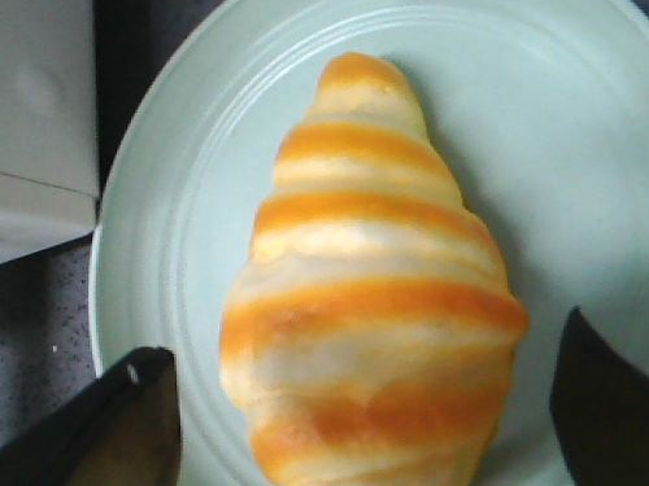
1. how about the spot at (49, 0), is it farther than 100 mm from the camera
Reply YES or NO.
YES.
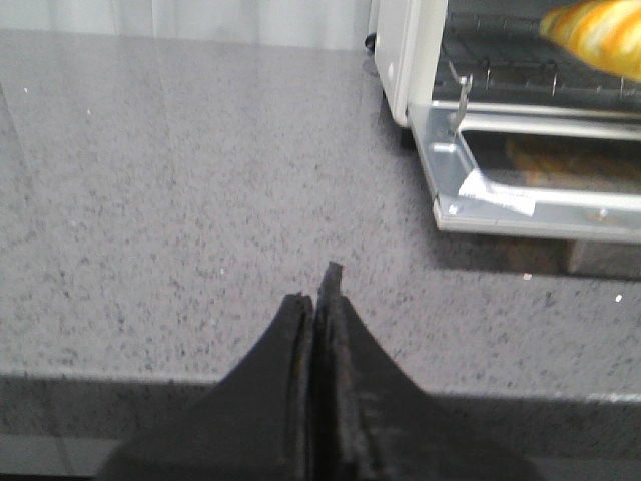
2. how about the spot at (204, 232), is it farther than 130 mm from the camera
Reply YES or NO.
YES.
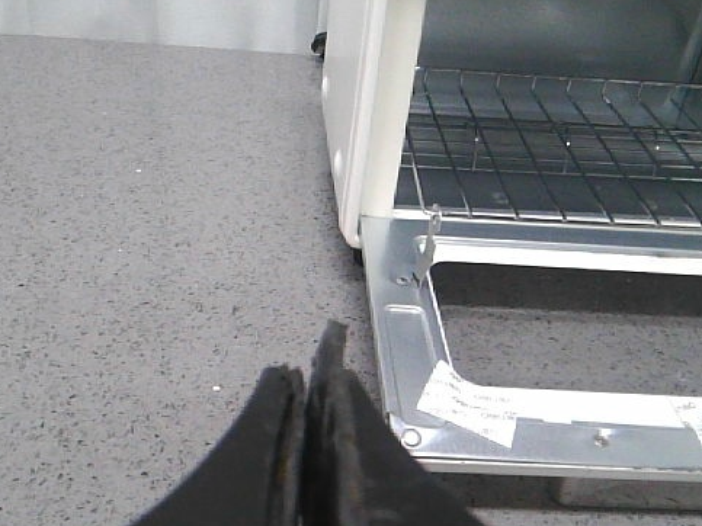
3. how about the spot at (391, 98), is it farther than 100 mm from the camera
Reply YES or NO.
YES.
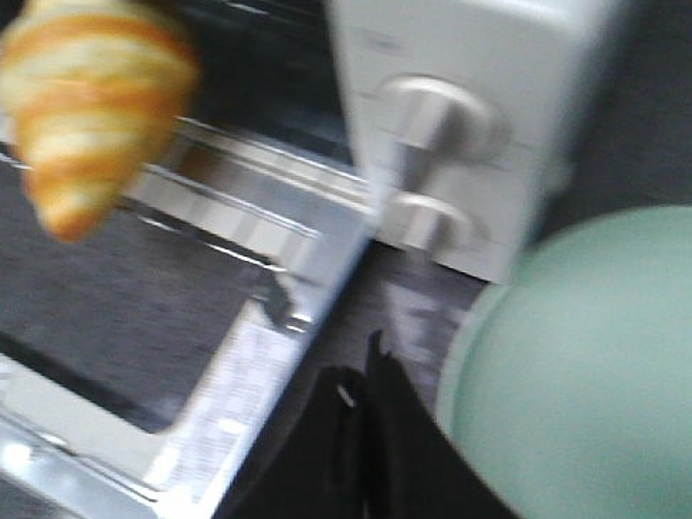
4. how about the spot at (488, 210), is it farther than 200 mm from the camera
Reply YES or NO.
YES.
